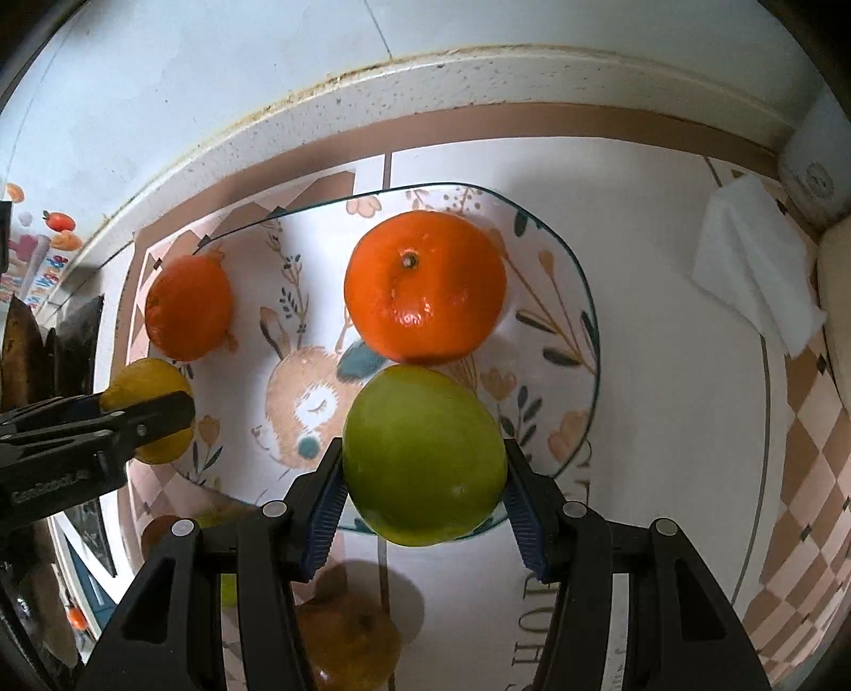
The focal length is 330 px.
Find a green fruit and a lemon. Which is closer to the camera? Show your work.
Green fruit: pixel (424, 452), depth ≈ 8.6 cm
Lemon: pixel (149, 377), depth ≈ 12.6 cm
Comparison: 8.6 < 12.6
Closer: green fruit
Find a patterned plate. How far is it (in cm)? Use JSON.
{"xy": [276, 392], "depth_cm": 17.1}
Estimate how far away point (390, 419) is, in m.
0.09
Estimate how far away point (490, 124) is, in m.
0.17
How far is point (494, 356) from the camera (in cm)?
14.4
